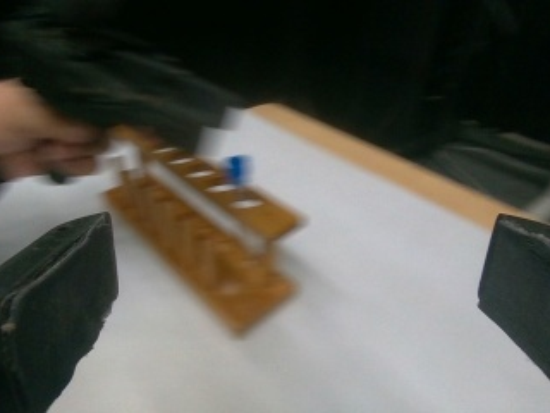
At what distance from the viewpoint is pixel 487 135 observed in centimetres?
205.7

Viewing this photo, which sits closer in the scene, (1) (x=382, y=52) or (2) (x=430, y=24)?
(2) (x=430, y=24)

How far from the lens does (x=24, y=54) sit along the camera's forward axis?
0.200m

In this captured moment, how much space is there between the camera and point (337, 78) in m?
1.587

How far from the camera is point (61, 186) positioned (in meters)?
0.446

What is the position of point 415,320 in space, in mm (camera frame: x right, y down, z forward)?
(114, 93, 309)

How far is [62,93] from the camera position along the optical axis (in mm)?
198

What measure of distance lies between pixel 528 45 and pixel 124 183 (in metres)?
2.076

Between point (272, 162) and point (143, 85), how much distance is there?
0.908 feet

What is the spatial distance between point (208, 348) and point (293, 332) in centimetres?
6.6

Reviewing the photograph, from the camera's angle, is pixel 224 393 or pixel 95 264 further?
pixel 224 393

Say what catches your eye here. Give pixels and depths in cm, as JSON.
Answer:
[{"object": "rack", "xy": [210, 236], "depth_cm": 28.0}, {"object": "blue cap", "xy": [238, 169], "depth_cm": 26.3}]

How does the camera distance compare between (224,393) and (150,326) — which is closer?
(224,393)

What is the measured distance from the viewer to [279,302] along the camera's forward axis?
30.6 cm

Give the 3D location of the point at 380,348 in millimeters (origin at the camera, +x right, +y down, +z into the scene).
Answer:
(80, 108, 286)

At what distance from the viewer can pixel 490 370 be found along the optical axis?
276 millimetres

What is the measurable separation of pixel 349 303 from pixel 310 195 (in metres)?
0.163

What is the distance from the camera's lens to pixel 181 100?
0.825 ft
